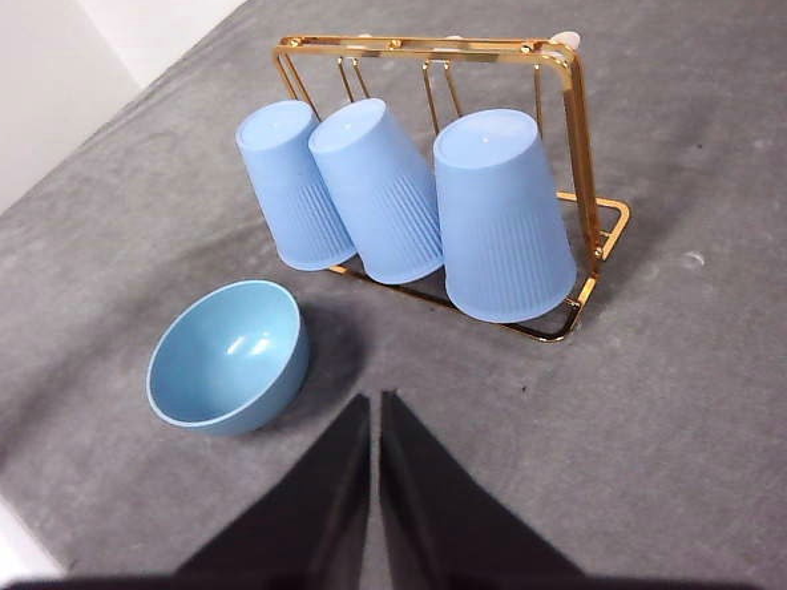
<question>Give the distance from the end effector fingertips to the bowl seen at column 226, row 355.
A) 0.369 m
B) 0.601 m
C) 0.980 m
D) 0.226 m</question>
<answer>A) 0.369 m</answer>
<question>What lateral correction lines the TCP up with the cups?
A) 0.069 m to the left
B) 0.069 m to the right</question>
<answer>B) 0.069 m to the right</answer>
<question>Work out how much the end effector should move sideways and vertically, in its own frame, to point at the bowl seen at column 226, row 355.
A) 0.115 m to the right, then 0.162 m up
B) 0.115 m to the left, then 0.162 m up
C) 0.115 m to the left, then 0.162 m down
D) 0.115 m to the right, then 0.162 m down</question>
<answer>C) 0.115 m to the left, then 0.162 m down</answer>
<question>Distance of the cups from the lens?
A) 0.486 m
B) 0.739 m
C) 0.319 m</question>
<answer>C) 0.319 m</answer>
